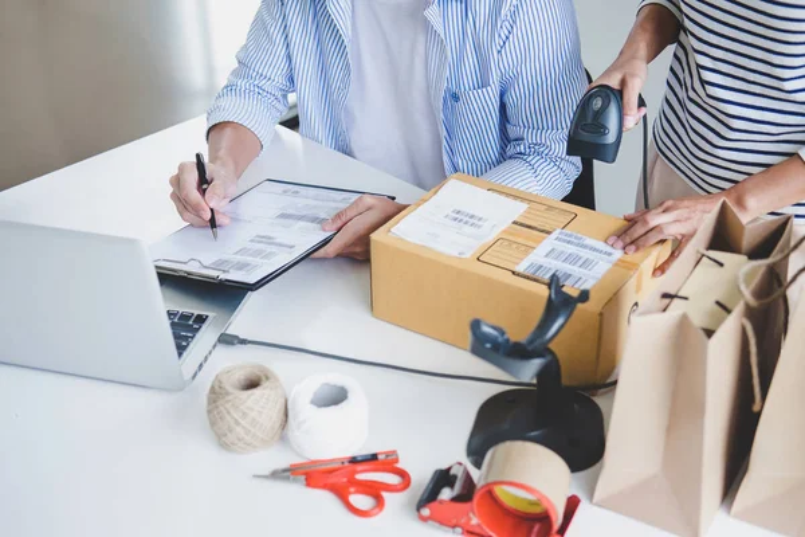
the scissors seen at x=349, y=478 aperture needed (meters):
0.06
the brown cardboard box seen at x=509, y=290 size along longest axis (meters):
0.31
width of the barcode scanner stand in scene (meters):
0.11
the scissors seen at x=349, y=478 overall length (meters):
0.16
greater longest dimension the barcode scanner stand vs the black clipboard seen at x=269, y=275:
black clipboard
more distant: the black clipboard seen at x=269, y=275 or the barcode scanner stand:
black clipboard
